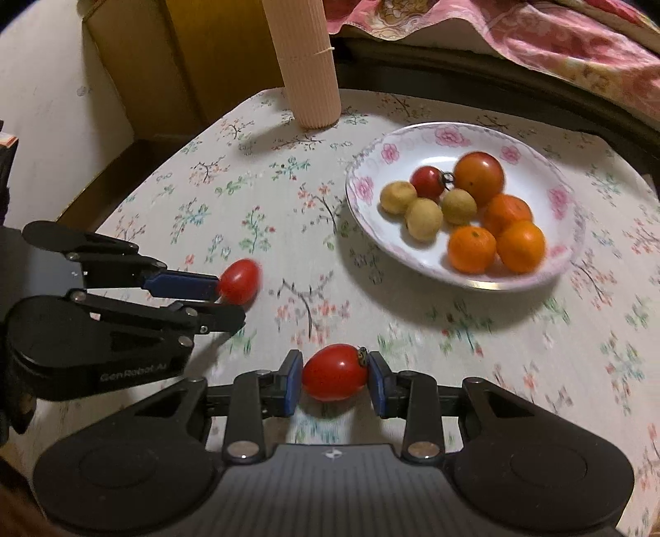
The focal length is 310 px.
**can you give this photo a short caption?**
robot grippers picking up small tomatoes

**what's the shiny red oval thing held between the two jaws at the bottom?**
a small tomato

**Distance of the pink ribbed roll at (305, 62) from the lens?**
25.6 cm

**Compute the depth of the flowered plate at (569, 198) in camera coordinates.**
18.1 cm

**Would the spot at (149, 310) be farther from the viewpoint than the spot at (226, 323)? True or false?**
false

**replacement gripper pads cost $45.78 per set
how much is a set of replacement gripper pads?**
$45.78

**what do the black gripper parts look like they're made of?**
mostly black plastic

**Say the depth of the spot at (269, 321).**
20.4 cm

